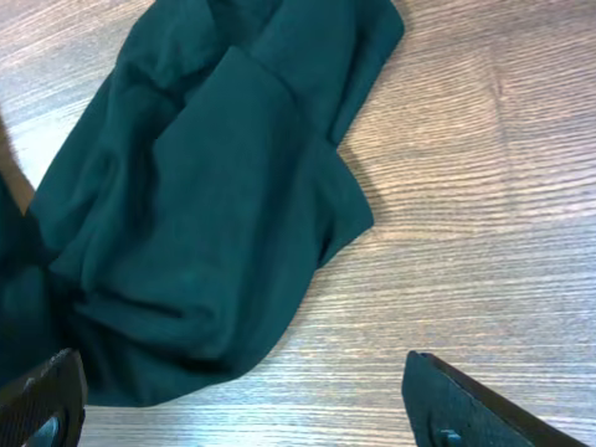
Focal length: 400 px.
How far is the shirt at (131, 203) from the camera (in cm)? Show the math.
True span ≈ 26.1 cm
Endpoints: (131, 30), (131, 406)
Span in pixels = 406 − 30 = 376 px
Depth = focal length × true span ÷ span in pixels = 400 × 26.1 ÷ 376 = 27.8 cm
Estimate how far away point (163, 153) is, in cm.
26.9
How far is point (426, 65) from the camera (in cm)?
23.2
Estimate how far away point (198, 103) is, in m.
0.262
